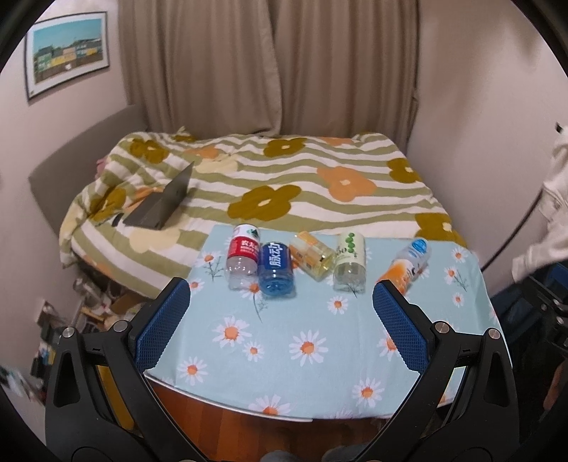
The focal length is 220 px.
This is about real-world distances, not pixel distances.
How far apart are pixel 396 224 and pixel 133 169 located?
128.5cm

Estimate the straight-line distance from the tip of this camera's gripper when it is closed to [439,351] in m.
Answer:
0.10

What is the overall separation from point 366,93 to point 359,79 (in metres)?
0.12

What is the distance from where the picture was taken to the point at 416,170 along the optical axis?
1296mm

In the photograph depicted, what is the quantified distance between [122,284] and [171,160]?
70.5cm

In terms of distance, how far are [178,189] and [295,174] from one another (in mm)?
538

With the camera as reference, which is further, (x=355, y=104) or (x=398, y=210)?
(x=355, y=104)

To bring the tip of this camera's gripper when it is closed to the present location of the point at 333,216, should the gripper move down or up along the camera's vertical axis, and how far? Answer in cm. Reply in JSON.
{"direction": "up", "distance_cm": 3.8}

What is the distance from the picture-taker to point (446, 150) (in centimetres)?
92.8

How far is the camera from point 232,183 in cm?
104.6

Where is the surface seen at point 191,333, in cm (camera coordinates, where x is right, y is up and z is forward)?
(-16.4, -20.9, 33.2)

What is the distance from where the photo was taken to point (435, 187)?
1080 mm

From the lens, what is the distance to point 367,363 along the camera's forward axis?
285 mm

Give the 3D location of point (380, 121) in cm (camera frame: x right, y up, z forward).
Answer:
(76.5, 74.9, 146.8)

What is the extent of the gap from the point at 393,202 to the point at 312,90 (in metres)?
0.99

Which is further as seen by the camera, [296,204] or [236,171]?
[236,171]

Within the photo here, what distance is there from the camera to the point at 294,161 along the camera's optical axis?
44.11 inches

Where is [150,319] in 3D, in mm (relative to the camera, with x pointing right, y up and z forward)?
(-54, -41, 71)

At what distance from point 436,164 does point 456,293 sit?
0.99 meters

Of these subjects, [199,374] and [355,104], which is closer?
[199,374]

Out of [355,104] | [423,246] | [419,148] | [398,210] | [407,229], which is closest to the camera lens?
[423,246]

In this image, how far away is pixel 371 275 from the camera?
1.391 ft

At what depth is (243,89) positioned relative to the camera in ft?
4.28

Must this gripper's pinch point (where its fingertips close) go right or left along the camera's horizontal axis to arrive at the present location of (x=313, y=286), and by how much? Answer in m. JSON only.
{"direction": "right", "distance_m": 0.061}

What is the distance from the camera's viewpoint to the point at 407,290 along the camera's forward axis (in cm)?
38.6

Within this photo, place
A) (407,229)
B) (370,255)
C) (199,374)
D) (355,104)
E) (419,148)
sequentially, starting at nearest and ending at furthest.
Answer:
(199,374) < (370,255) < (407,229) < (419,148) < (355,104)

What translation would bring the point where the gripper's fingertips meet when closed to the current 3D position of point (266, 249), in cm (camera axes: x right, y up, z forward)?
(-3.0, -2.6, 28.1)
